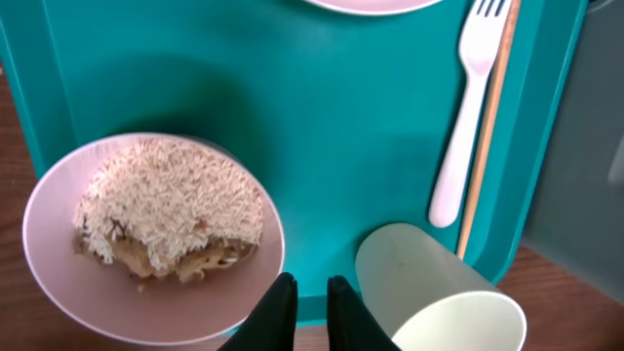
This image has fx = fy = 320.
[request] What left-right shift would put the TCP in line with the fork (meters)? Format: JSON Use signs: + is left.
[reply] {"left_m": -0.098}
[request] How much should the hand move up or down, in its own frame, to line up with the teal tray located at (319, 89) (meters)? Format: JSON Count down as positive.
[reply] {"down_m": -0.036}
[request] Work out how far the teal tray is from the camera's viewpoint. Give it in meters. Format: JSON
[reply] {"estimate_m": 0.185}
